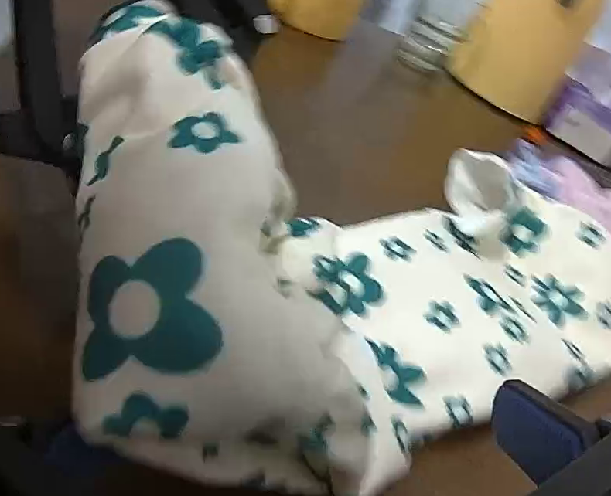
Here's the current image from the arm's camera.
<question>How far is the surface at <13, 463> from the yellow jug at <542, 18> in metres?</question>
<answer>Close to 0.699 m.</answer>
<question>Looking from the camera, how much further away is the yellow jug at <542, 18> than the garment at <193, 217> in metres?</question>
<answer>0.496 m, approximately.</answer>
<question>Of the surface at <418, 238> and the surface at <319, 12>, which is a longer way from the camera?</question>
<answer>Farther: the surface at <319, 12></answer>
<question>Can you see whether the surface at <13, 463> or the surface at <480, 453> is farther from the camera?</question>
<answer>The surface at <480, 453> is more distant.</answer>
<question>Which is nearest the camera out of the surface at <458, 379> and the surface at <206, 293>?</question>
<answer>It looks like the surface at <206, 293> is nearer.</answer>
